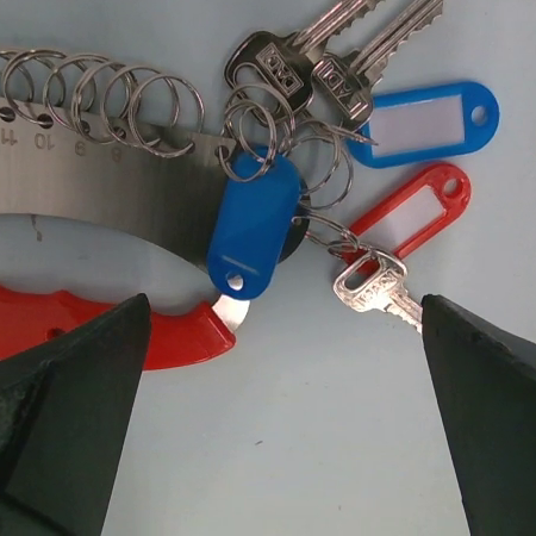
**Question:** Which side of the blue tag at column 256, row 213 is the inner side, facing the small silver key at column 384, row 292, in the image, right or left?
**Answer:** right

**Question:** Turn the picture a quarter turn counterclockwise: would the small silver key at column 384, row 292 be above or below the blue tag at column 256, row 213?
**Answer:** above

